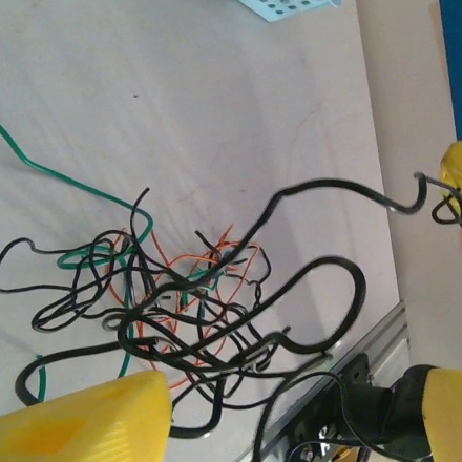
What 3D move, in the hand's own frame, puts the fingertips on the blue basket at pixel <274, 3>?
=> 2.0 cm left, 10.4 cm up and 39.4 cm forward
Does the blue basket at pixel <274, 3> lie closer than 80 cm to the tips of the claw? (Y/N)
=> Y
